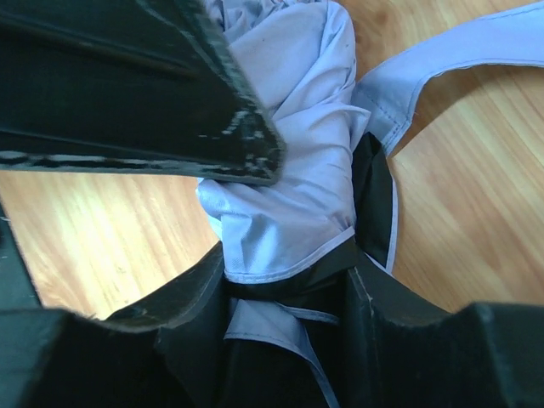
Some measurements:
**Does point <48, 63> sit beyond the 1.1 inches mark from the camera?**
Yes

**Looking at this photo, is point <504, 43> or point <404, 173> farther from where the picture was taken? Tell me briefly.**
Between point <404, 173> and point <504, 43>, the one that lies farther from the camera is point <404, 173>.

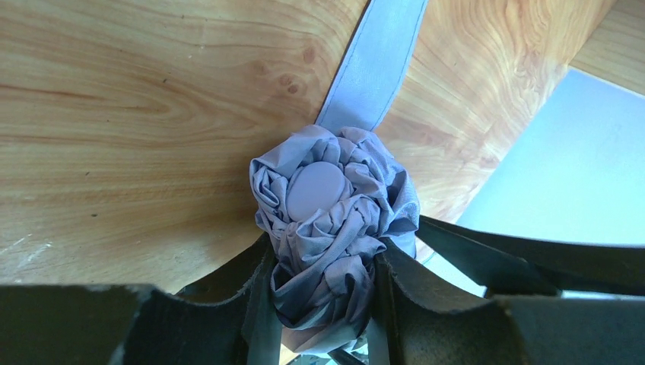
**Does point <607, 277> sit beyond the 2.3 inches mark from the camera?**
Yes

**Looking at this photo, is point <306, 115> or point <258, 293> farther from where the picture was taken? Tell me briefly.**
Between point <258, 293> and point <306, 115>, the one that lies farther from the camera is point <306, 115>.

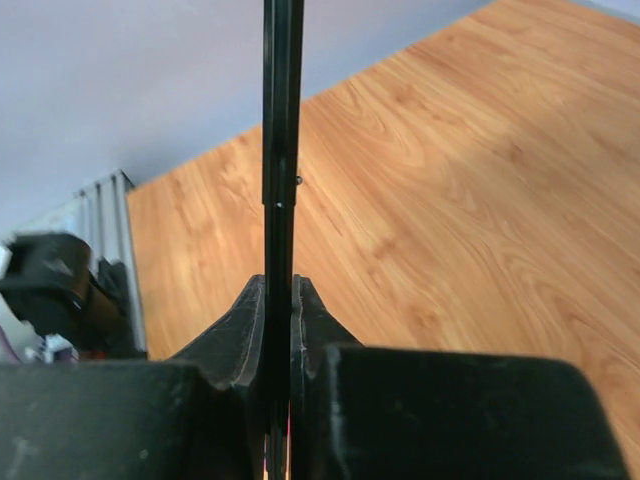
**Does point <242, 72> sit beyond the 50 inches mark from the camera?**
No

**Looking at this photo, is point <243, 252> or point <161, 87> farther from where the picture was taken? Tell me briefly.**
Between point <161, 87> and point <243, 252>, the one that lies farther from the camera is point <161, 87>.

